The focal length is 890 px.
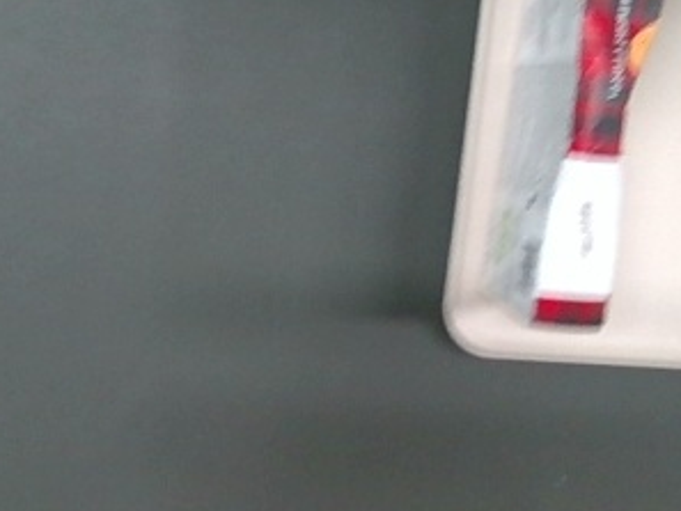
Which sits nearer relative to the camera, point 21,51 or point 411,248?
point 21,51

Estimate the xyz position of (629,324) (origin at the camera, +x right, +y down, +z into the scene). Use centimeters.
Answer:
(18.6, 4.6, 59.7)

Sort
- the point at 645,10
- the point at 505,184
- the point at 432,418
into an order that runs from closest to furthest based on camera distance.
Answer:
1. the point at 645,10
2. the point at 505,184
3. the point at 432,418

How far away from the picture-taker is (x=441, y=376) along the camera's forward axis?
0.584 meters

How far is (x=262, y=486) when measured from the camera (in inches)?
22.70

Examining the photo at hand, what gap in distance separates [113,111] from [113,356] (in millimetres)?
152

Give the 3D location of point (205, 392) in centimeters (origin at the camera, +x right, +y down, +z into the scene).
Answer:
(-8.7, 8.8, 56.0)

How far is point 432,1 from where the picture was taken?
21.49 inches

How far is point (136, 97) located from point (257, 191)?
92mm

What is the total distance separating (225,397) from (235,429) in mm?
23

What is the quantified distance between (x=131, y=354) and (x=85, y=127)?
0.143 metres

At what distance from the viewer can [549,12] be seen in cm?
50.4

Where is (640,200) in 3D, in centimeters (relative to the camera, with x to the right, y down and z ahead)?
(18.8, -3.4, 58.5)

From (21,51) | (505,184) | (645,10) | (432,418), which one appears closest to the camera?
(645,10)

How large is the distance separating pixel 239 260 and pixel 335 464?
150 millimetres

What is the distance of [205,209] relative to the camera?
21.36 inches

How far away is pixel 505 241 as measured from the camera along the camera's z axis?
0.538 metres

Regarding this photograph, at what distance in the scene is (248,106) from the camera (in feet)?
1.763

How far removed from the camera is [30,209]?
0.526 metres

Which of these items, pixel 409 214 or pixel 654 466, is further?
pixel 654 466

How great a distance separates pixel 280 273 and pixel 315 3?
16.3 centimetres

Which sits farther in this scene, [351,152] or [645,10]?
[351,152]

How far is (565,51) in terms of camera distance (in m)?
0.476
